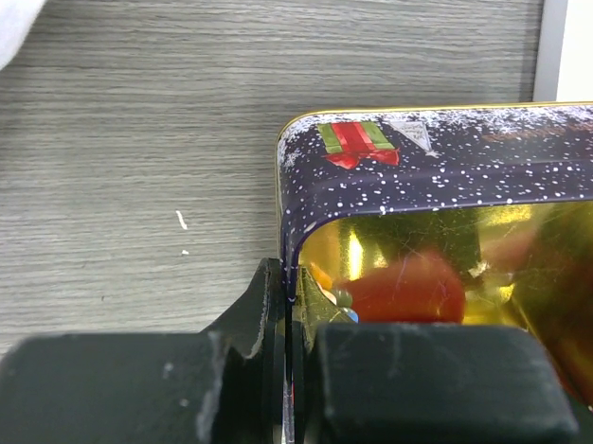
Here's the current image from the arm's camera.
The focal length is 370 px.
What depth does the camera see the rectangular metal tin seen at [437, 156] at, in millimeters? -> 116 mm
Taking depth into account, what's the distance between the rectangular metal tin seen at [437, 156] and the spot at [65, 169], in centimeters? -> 17.2 cm
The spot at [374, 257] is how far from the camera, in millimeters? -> 193 mm
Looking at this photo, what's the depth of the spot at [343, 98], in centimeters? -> 20.2 cm
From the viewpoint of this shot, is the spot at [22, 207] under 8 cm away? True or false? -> false
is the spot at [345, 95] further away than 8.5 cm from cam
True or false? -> true
